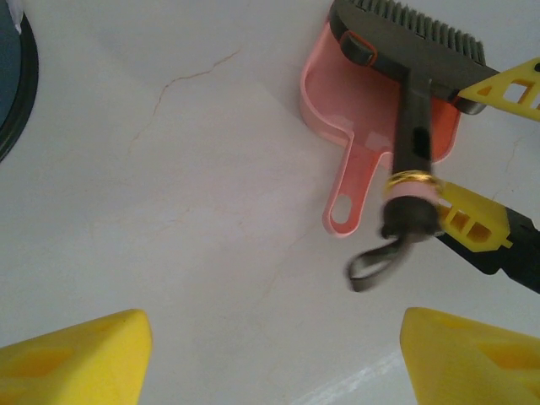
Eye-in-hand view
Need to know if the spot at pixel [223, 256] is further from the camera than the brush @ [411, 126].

Yes.

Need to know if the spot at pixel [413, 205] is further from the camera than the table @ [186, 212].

No.

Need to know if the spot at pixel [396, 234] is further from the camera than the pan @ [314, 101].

No.

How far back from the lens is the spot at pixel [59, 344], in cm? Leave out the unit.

7.4

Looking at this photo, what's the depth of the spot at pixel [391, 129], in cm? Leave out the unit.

29.1

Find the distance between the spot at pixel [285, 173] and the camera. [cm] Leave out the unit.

27.4

